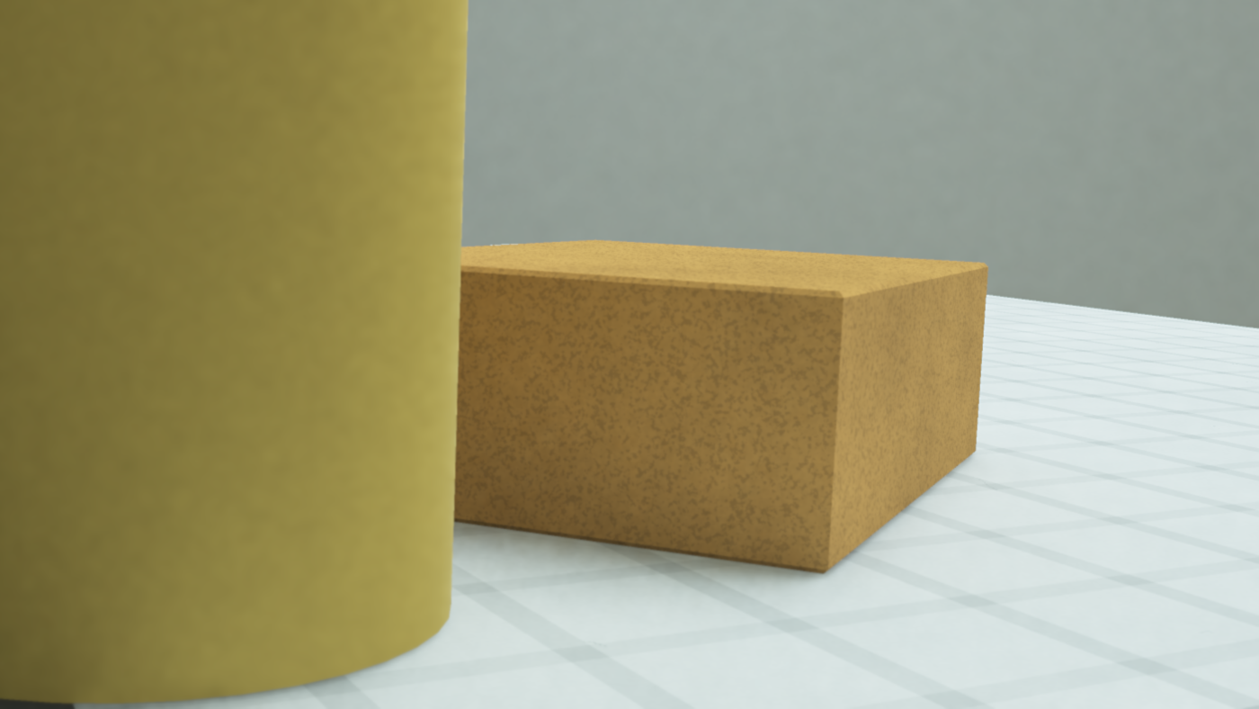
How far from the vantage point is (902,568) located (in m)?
0.214

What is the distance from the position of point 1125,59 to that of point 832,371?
134.28 inches

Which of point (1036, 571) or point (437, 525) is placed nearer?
point (437, 525)

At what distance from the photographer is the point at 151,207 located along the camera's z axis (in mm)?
143

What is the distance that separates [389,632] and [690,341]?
67mm

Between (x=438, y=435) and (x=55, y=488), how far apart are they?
0.042 meters

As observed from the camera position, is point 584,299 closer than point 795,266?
Yes

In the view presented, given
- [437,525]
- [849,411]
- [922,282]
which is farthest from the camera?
[922,282]

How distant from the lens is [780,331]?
0.680 feet

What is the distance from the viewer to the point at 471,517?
9.00 inches

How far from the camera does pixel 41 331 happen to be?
0.143m

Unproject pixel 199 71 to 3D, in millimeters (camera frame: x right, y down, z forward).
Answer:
(-40, -26, 143)

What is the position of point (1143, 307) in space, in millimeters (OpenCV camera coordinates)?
(1152, -106, 3442)

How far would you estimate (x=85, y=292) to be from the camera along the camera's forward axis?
143 mm

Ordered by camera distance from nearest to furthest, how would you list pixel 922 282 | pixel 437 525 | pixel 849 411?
pixel 437 525, pixel 849 411, pixel 922 282

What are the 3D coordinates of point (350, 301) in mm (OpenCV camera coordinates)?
(-28, -5, 154)

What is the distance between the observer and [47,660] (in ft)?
0.481

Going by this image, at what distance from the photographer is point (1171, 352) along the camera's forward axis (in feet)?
1.744

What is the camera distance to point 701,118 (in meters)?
3.393

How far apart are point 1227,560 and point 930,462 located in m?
0.055

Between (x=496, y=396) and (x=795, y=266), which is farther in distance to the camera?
(x=795, y=266)

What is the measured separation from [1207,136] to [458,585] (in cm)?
349.5

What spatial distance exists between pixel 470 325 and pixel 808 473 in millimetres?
55
